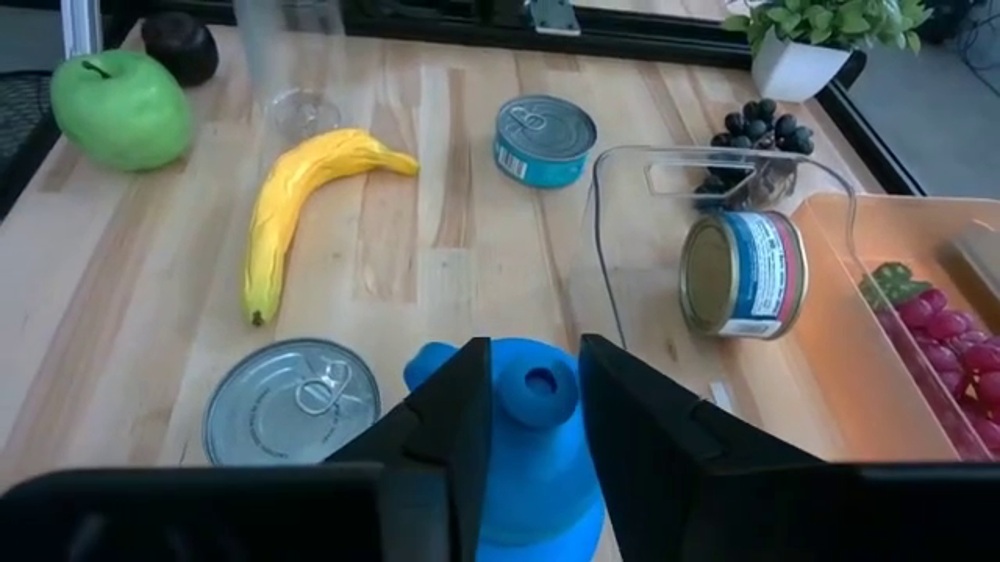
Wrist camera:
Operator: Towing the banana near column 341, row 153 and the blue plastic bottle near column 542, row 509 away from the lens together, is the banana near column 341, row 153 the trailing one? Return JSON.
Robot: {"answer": "no"}
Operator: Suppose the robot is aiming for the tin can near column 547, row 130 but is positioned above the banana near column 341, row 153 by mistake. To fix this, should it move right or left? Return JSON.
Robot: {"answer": "right"}
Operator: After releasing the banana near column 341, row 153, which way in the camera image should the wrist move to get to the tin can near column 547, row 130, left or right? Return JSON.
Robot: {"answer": "right"}
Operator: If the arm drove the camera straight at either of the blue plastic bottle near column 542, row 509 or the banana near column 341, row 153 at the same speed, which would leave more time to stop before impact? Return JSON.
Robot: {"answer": "the banana"}
